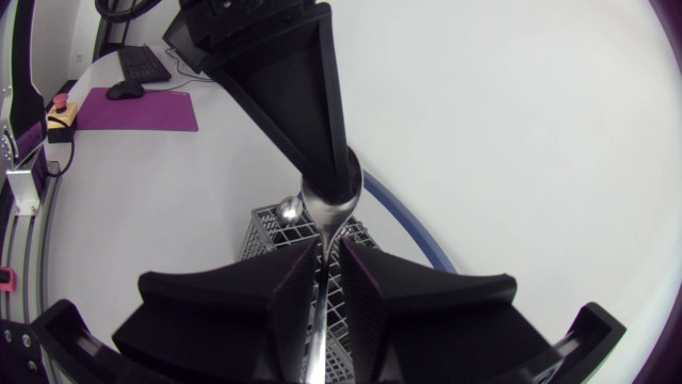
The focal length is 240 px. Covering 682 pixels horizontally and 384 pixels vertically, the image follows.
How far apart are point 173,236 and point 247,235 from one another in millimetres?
137

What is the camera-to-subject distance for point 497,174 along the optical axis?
1.836 ft

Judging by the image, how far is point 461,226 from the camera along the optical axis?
0.64m

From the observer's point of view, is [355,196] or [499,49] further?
[499,49]

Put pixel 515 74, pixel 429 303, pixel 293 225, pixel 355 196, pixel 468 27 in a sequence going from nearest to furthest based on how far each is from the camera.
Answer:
pixel 429 303 < pixel 355 196 < pixel 293 225 < pixel 515 74 < pixel 468 27

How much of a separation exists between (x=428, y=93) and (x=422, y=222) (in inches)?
16.37

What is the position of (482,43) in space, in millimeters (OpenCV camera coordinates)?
(460, -417, 545)

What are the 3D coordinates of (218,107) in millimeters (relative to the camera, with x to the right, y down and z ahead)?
(-352, -228, 679)

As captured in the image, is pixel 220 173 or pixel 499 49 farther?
pixel 499 49

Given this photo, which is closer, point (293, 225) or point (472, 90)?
point (293, 225)

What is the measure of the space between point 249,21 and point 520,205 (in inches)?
28.06

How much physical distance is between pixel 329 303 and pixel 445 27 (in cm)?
84.1

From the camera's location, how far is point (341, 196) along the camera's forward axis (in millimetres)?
112

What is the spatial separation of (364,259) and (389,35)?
0.93m

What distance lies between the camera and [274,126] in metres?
0.09

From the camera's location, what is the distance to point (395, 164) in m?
0.80

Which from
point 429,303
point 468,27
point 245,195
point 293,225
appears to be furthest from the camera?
point 468,27

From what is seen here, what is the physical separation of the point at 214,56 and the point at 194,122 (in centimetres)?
58.9

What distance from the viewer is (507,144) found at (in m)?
0.53

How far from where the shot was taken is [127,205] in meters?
0.28

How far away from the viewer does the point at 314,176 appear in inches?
4.12

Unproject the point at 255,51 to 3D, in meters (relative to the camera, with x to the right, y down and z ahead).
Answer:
(-0.025, -0.042, 0.069)

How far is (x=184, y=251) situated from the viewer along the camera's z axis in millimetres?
291
